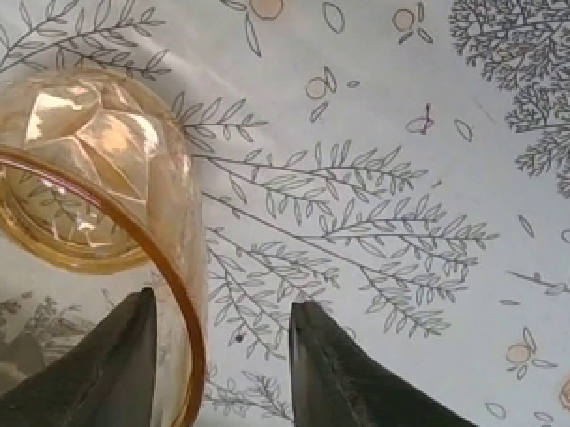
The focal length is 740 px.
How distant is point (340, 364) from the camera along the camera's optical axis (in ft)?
0.348

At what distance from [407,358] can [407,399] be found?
0.496 feet

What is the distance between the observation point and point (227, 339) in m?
0.239

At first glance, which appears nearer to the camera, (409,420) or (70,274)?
(409,420)

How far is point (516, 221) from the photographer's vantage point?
220 millimetres

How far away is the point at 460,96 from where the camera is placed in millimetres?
204

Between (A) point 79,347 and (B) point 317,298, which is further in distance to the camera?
(B) point 317,298

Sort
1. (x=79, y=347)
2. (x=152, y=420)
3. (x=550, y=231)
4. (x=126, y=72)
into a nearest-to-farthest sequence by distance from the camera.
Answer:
(x=79, y=347), (x=152, y=420), (x=126, y=72), (x=550, y=231)

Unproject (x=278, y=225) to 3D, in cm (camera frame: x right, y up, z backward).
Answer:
(-0.2, -0.4, -22.1)

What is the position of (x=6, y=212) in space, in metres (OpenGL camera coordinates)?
(-0.082, 0.000, -0.213)

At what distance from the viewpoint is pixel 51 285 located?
22.9 centimetres

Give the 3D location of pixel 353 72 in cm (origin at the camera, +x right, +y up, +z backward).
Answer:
(1.8, 3.8, -20.1)

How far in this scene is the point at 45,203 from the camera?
0.210 meters

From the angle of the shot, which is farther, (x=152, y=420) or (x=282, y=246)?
(x=282, y=246)

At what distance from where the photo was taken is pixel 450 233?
222 millimetres

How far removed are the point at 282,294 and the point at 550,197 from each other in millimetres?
84

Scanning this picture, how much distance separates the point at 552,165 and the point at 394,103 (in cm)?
4.9

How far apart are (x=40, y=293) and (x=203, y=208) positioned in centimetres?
6.1

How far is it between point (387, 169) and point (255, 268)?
50 mm

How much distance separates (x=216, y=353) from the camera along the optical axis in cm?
24.1

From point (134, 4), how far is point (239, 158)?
0.051 metres

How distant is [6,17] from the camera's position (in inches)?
7.59

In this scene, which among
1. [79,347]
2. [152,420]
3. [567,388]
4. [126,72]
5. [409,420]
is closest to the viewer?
[409,420]
